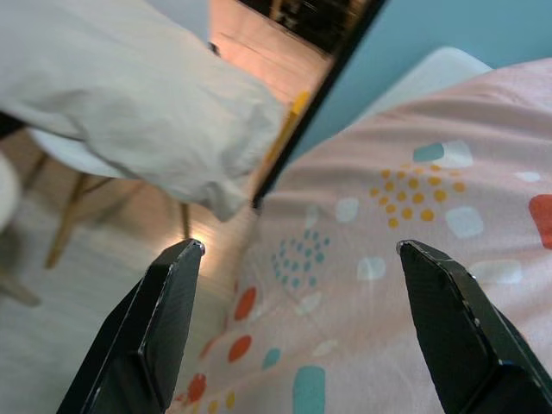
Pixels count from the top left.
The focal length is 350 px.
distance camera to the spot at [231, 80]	74.6 centimeters
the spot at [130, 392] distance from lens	7.1 centimeters
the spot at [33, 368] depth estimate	79.6 centimeters
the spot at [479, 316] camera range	7.4 centimeters
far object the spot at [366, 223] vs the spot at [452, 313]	The spot at [366, 223]
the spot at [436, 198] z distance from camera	21.7 centimeters
